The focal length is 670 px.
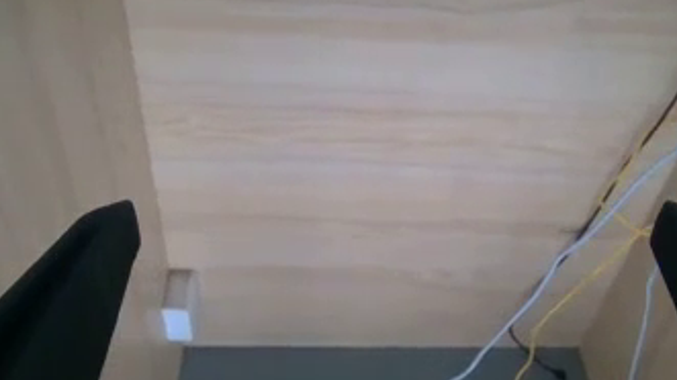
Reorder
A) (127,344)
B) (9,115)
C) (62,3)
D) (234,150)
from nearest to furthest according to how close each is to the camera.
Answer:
(9,115) → (62,3) → (127,344) → (234,150)

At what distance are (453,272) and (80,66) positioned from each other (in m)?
0.652

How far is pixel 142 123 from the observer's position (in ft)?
2.800

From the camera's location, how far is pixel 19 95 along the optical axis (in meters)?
0.506

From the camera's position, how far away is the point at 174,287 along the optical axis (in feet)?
3.322

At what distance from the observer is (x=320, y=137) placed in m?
0.901

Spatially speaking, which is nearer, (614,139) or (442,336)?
(614,139)

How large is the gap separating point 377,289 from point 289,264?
0.151 m

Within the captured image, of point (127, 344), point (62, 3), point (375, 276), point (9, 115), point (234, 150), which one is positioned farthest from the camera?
point (375, 276)

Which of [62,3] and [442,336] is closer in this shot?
[62,3]

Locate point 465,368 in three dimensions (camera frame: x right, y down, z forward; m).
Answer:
(0.219, 0.311, 1.173)

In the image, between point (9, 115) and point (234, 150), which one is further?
point (234, 150)

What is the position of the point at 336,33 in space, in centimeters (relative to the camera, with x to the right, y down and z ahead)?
(-0.1, -17.2, 80.8)

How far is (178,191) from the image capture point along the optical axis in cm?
94.6

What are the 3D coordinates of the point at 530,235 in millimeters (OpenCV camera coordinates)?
(288, 73, 1038)

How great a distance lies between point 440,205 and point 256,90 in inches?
12.31

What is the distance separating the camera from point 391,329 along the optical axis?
117.0 cm

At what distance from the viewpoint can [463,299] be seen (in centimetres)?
112.9

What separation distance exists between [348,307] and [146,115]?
45.9 cm

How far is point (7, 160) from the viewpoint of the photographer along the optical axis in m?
0.490

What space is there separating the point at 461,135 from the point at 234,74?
29.7 centimetres

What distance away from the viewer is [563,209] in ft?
3.296

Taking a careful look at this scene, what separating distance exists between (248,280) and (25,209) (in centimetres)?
57.3
